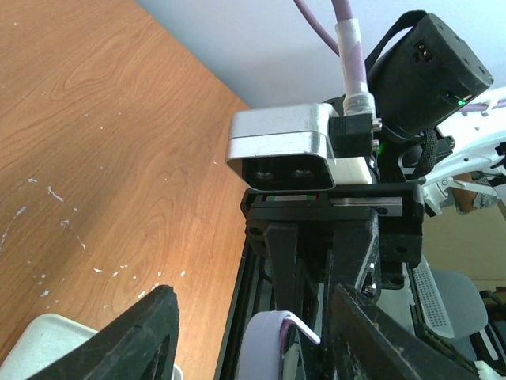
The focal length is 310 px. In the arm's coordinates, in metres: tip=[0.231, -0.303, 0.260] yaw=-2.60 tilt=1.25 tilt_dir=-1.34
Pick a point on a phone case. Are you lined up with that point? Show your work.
Phone case: at (265, 340)
Going straight down, the gripper lands at: (244, 308)
Offset right in the image ~ 0.004 m
Offset up in the image ~ -0.009 m
Image right, in the arm's axes = (cos(yaw), sin(yaw)) = (cos(-2.60), sin(-2.60)) = (-0.857, -0.516)
Image up, in the arm's axes = (-sin(yaw), cos(yaw)) = (0.516, -0.857)
Move = offset right * image right + offset up * image up = 0.004 * (-0.857, -0.516) + (-0.009) * (0.516, -0.857) = (-0.008, 0.006) m
Goal = tip + move = (0.231, -0.303) + (-0.008, 0.006) = (0.223, -0.297) m
Length of the move = sqrt((-0.008)**2 + 0.006**2) = 0.010 m
Lined up (within 0.02 m)? 0.010 < 0.02, so yes
